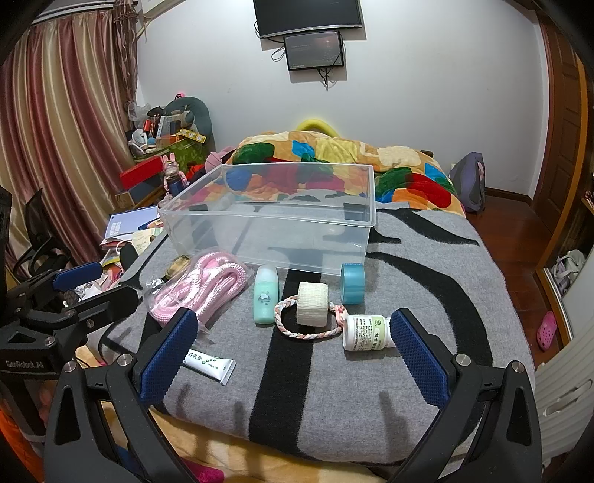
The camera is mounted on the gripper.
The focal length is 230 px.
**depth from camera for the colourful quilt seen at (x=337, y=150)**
84.6 centimeters, roughly.

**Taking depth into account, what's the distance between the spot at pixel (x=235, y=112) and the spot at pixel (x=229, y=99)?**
My estimate is 13.4 centimeters.

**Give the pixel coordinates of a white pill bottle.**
(x=367, y=332)

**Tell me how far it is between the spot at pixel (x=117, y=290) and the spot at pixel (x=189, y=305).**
Around 10.1 centimeters, point to point.

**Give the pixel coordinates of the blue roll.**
(x=352, y=282)

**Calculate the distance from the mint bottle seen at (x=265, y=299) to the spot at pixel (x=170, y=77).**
It's about 221.7 centimeters.

